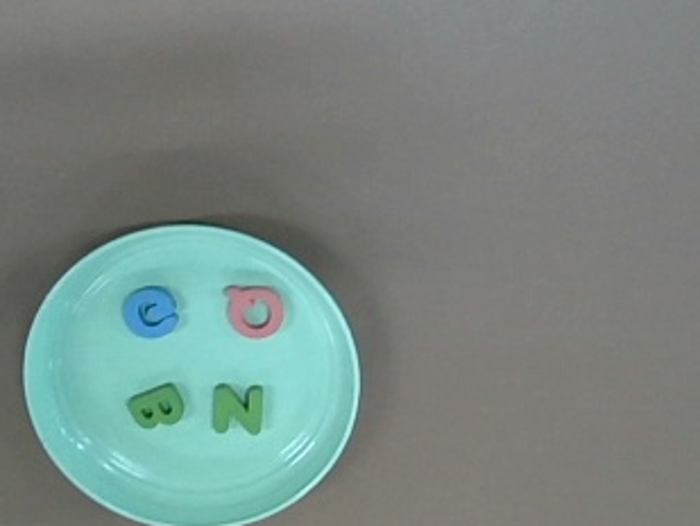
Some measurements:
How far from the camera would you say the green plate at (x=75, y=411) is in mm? Its depth is about 534 millimetres.
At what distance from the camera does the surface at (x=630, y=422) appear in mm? 564 millimetres or so.
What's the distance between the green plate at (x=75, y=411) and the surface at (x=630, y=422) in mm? Roughly 348 millimetres.
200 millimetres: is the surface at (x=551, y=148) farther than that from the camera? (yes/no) yes
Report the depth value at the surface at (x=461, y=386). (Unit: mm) It's 551 millimetres away.
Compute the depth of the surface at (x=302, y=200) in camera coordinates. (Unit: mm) Looks like 512 millimetres.
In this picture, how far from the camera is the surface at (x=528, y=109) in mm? The surface at (x=528, y=109) sits about 502 millimetres away.
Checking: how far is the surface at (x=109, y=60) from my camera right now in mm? About 484 millimetres from the camera.
